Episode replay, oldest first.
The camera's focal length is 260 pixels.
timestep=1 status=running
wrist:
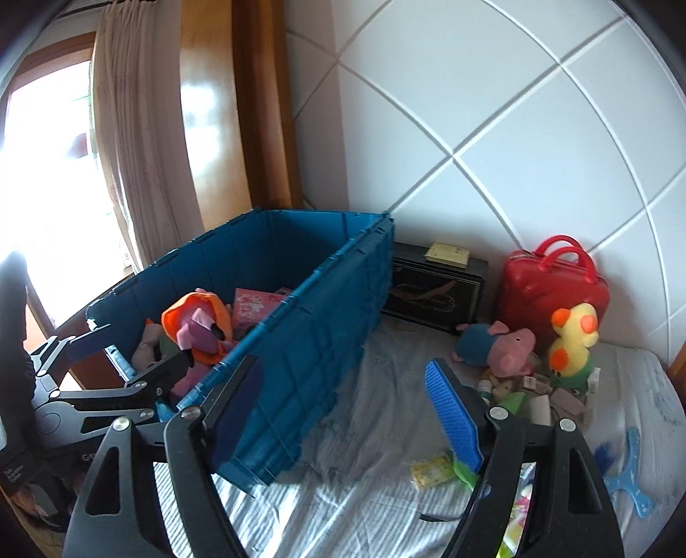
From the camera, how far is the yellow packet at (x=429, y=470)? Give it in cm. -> Approximately 34.2 cm.
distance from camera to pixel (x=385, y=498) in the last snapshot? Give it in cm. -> Approximately 32.0 cm.
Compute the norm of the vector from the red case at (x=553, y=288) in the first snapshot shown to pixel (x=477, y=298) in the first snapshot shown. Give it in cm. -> Approximately 18.8 cm.
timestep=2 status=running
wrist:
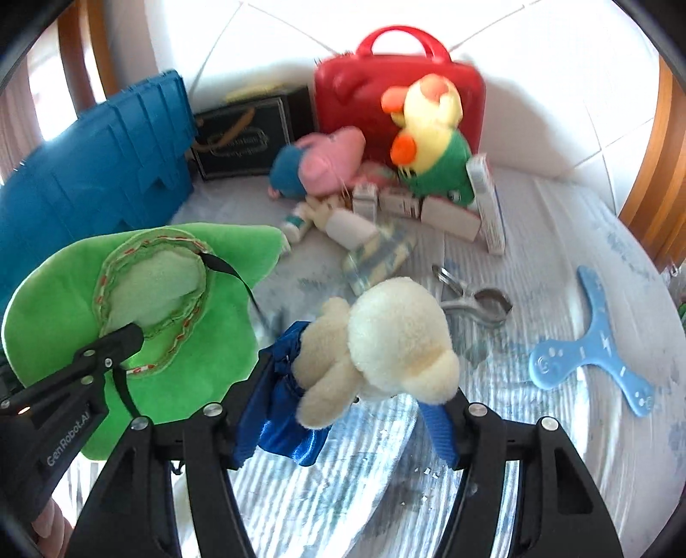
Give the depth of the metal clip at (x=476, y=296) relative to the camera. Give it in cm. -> Approximately 26.4 cm.
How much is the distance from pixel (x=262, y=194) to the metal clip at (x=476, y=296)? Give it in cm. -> Approximately 40.1 cm.
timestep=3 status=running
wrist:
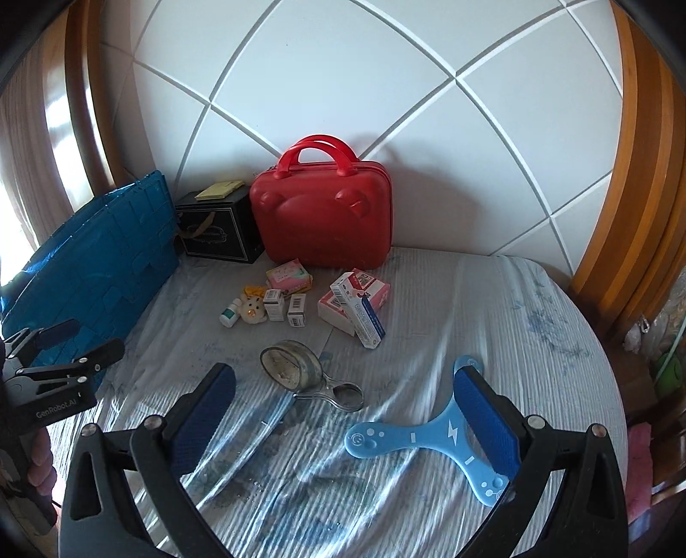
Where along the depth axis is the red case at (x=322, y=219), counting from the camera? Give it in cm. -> Approximately 48.7 cm.
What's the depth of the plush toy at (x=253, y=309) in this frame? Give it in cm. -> Approximately 49.1 cm.
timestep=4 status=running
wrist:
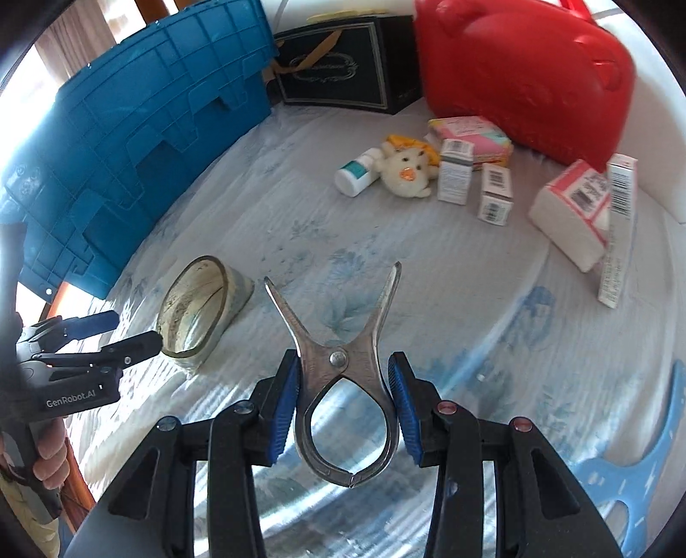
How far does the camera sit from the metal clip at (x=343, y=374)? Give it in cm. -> Approximately 10.9 cm.
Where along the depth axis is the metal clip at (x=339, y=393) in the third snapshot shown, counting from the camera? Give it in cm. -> Approximately 38.8 cm.
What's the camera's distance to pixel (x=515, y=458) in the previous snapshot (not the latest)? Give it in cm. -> Approximately 5.5 cm.
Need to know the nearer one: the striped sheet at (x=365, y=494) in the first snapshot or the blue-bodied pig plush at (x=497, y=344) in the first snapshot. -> The striped sheet.
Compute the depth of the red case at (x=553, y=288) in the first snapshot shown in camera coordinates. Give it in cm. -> Approximately 41.9 cm.
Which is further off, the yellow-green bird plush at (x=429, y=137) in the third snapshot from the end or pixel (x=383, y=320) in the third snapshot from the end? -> The yellow-green bird plush at (x=429, y=137) in the third snapshot from the end.
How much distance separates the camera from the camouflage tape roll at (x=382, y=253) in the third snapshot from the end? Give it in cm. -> Approximately 26.3 cm.
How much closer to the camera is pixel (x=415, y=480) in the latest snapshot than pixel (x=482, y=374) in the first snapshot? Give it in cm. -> 35.9 cm.
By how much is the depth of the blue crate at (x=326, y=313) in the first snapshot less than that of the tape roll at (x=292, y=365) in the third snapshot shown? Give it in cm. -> 7.8 cm.
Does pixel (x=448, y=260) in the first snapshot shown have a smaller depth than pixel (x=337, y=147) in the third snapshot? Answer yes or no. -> No.
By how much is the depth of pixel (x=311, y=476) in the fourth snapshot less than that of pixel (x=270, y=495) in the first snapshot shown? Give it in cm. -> 18.0 cm.
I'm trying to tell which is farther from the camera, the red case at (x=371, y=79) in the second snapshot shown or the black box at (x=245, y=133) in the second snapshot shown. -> The black box.
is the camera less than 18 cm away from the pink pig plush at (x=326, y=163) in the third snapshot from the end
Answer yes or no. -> No.
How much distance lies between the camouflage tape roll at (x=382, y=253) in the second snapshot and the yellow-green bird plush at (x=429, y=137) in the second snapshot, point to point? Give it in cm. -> Approximately 16.2 cm.
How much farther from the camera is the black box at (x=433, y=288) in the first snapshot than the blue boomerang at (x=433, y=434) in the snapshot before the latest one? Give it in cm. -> 28.6 cm.
